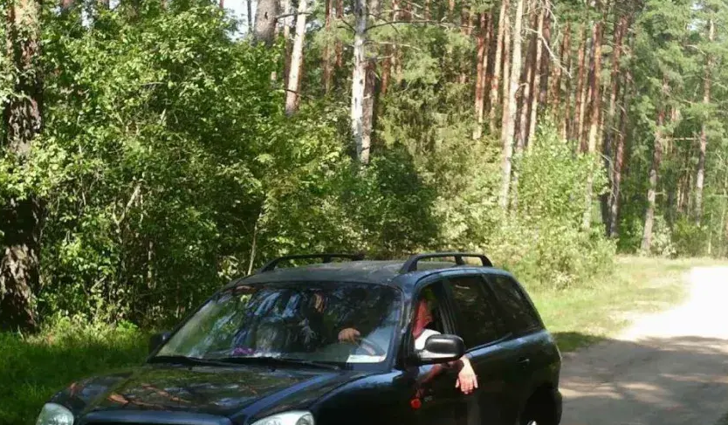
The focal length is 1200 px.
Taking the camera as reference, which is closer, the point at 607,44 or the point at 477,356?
the point at 477,356

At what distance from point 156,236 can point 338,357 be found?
892 cm

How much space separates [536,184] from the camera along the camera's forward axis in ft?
114

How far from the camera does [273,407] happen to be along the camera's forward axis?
596 cm

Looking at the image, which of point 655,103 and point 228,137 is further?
point 655,103

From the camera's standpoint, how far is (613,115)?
7090 cm

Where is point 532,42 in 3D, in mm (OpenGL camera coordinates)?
(8219, 8328, -59047)

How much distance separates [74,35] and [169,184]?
2.31 metres

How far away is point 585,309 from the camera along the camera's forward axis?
2642 centimetres

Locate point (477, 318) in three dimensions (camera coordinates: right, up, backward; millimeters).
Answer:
(761, -717, -8082)

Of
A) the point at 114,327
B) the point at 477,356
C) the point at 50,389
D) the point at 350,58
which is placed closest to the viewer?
the point at 477,356

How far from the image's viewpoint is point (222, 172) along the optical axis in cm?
1558

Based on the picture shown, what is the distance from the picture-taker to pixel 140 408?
236 inches

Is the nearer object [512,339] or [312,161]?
[512,339]

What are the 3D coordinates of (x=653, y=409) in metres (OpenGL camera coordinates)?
(3.33, -2.27, -13.85)

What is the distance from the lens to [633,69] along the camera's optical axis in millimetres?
70975

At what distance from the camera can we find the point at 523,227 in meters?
33.3

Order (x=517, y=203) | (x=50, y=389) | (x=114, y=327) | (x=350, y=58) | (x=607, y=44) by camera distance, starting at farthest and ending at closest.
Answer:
(x=607, y=44)
(x=350, y=58)
(x=517, y=203)
(x=114, y=327)
(x=50, y=389)

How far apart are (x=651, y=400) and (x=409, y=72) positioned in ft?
111

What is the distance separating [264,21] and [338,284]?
1257 cm

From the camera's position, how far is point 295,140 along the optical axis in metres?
16.8

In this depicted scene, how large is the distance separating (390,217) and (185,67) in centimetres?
1010

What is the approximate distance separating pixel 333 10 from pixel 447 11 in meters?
6.17
